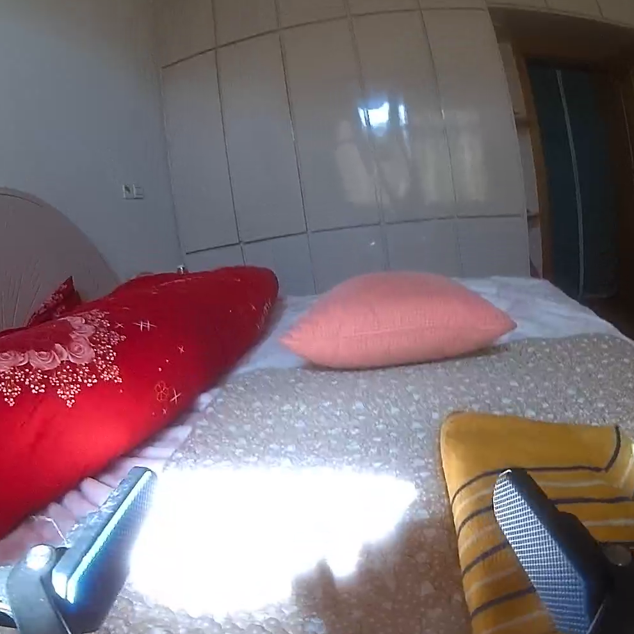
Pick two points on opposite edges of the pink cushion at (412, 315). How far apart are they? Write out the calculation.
Actual size ≈ 36.8 cm
Edge pixels: (290, 330), (494, 306)
Apparent size = √((494 - 290)² + (330 - 306)²) = 205 px
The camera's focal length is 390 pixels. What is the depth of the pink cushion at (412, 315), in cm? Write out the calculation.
Distance from the camera = focal length · actual size / apparent size = 390 · 36.8 / 205 = 70.0 cm
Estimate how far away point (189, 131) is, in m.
2.052
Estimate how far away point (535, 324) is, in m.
0.843
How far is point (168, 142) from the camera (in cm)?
208.8
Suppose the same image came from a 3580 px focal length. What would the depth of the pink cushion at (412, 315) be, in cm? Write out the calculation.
Distance from the camera = focal length · actual size / apparent size = 3580 · 36.8 / 205 = 642.7 cm
